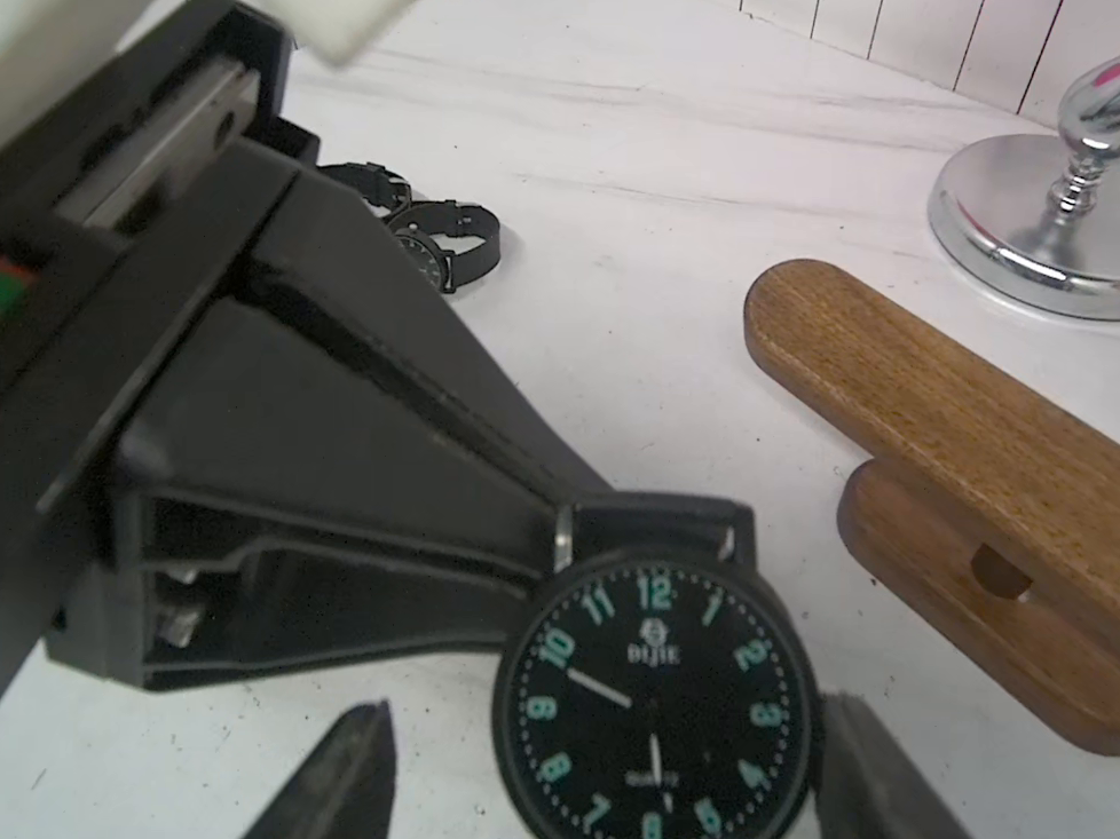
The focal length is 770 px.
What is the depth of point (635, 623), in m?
0.09
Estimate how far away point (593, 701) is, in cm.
8.8
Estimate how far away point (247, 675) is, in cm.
11.3
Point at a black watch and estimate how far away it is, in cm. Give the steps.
Pixel: (653, 706)
Endpoints: (494, 744), (818, 744)
Size in the image = 818 - 494 = 324 px
Physical size ≈ 3.6 cm
Distance from the camera = focal length * physical size / size in the image = 770 * 3.6 / 324 = 8.6 cm
